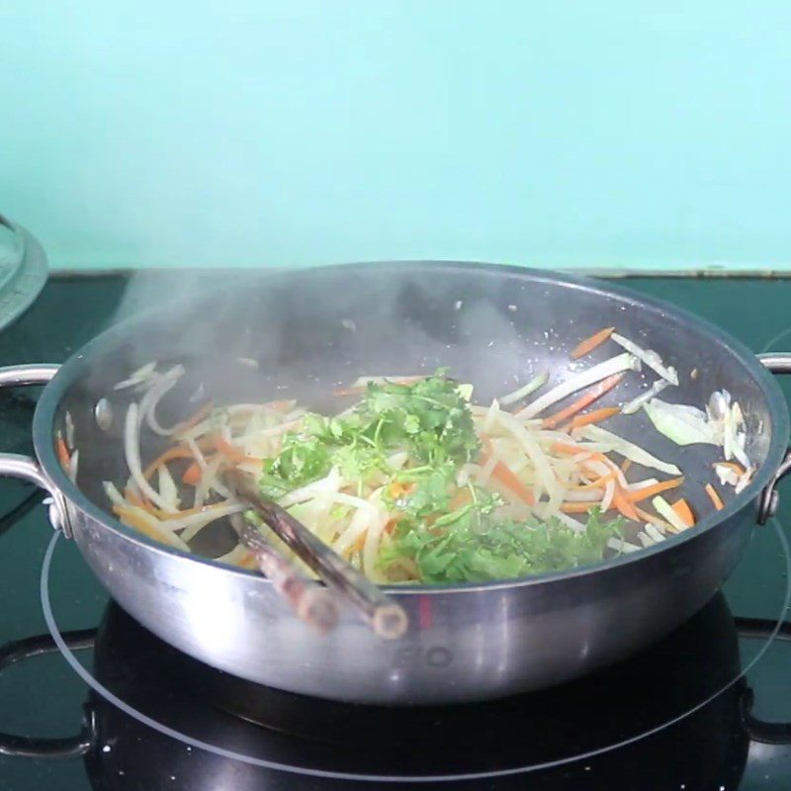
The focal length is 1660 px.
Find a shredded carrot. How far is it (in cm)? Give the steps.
Position in the image: (583, 400)
Endpoints: (542, 427), (623, 375)
Size in the image = sqrt((623 - 542)^2 + (427 - 375)^2) = 96 px
True size: about 3.5 cm
Distance = focal length * true size / size in the image = 1660 * 3.5 / 96 = 60.5 cm
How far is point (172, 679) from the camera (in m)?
0.488
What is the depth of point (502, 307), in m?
0.611
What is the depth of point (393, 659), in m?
0.438
